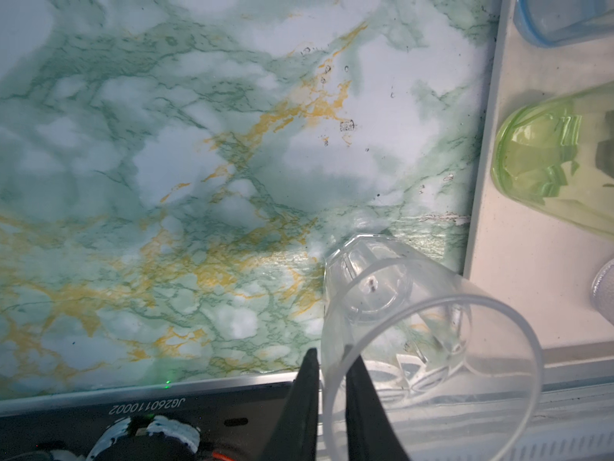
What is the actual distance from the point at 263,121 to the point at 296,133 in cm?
1.9

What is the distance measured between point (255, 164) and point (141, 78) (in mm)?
68

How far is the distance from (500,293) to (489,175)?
88mm

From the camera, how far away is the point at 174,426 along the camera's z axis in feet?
0.61

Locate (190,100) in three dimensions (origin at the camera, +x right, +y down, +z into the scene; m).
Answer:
(-0.061, -0.066, 0.140)

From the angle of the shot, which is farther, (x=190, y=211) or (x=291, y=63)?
(x=190, y=211)

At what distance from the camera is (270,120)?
14.5 cm

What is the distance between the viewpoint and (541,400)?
0.22 meters

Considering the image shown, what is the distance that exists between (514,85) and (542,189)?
0.07 m

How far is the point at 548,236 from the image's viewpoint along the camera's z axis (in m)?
0.17

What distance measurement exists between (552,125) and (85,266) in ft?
0.88

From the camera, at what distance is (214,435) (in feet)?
0.65

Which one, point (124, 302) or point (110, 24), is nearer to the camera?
point (110, 24)

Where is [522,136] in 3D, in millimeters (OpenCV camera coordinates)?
(125, -51, 136)

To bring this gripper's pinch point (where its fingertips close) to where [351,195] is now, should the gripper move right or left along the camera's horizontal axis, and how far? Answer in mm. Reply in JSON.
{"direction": "right", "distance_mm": 21}

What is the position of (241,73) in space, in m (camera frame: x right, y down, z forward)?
(-0.034, -0.079, 0.137)

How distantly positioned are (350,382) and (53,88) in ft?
0.60

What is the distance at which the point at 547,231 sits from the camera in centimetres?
17.2

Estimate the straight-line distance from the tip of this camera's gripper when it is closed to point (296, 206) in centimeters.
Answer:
8.7

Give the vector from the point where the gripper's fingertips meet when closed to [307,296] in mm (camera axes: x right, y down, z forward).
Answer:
(-7, -4, 82)

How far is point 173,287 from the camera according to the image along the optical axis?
6.72 inches

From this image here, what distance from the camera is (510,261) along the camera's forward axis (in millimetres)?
177

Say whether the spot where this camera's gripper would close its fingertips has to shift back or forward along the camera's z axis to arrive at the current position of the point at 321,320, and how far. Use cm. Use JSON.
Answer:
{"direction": "forward", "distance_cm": 8.8}

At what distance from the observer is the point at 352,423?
0.230 feet

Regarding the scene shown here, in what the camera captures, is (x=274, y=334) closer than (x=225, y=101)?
No

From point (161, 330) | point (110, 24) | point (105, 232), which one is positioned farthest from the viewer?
point (161, 330)

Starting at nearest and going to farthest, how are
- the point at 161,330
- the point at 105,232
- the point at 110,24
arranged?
the point at 110,24, the point at 105,232, the point at 161,330
